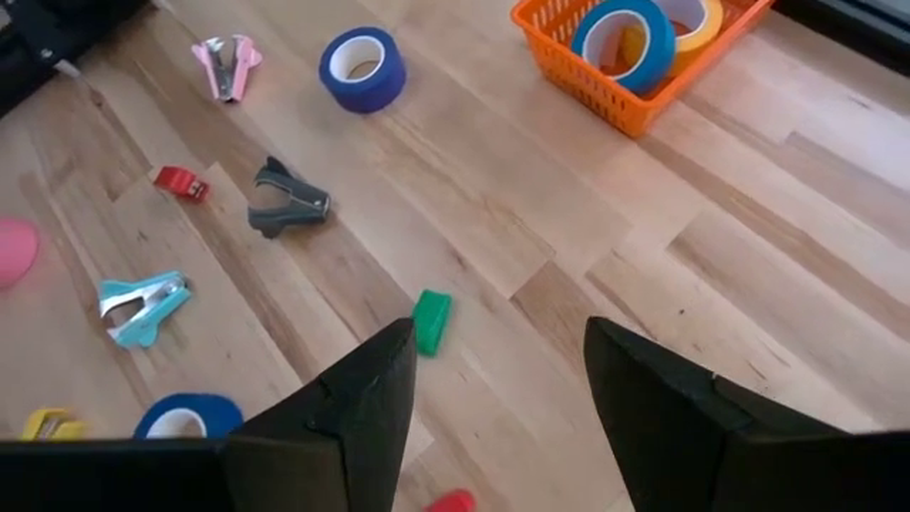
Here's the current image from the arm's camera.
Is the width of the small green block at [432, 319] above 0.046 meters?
no

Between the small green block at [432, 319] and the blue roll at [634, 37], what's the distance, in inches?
8.5 inches

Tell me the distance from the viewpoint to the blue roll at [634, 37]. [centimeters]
28.8 centimeters

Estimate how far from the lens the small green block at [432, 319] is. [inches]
10.9 inches

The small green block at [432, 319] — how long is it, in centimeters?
3.9 centimeters

